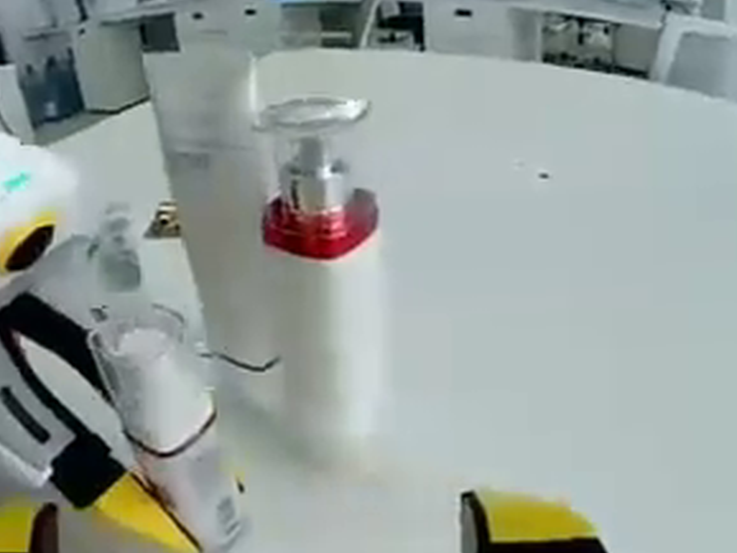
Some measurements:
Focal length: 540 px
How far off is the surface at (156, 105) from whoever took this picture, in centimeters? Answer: 21.2 centimeters
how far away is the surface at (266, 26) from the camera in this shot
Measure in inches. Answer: 101.6 inches
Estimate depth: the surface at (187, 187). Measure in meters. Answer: 0.223 meters
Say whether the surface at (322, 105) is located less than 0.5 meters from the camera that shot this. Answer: yep
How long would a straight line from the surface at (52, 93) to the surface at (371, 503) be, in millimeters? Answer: 4274 millimeters
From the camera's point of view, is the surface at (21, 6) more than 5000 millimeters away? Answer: nope
